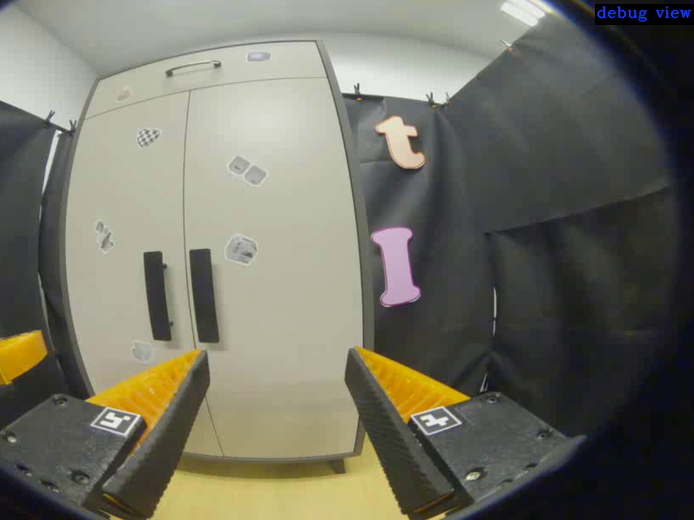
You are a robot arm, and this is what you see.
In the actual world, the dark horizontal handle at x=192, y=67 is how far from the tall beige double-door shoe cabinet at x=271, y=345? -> Roughly 24 inches in a straight line.
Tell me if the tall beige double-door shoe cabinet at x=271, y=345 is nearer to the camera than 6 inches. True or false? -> false
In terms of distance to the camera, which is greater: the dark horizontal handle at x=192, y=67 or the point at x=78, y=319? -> The farther one is the dark horizontal handle at x=192, y=67.
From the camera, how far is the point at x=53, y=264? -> 22 inches, roughly.
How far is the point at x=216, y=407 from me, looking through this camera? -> The point at x=216, y=407 sits about 14 inches away.
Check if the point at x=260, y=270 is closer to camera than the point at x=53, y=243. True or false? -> true
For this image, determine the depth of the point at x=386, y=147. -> Somewhere near 39 inches.
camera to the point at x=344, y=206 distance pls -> The point at x=344, y=206 sits about 15 inches away.
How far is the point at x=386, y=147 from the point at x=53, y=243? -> Looks like 55 inches.
